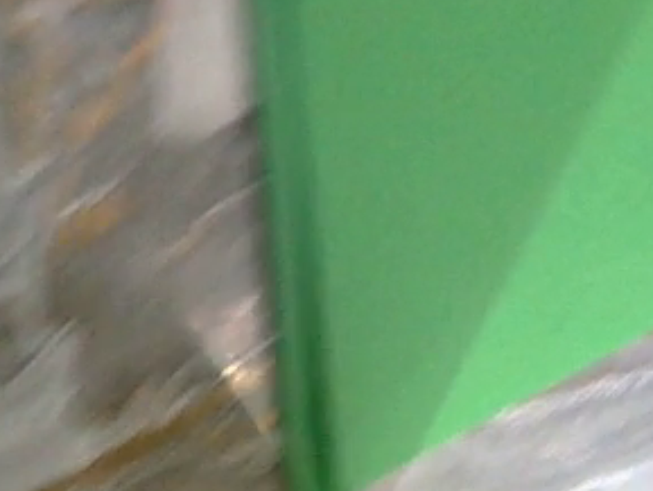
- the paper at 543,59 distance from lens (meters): 0.091
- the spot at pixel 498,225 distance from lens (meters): 0.094
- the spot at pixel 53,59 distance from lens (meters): 0.060
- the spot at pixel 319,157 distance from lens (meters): 0.077
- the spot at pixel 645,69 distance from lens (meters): 0.102
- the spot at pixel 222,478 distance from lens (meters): 0.081
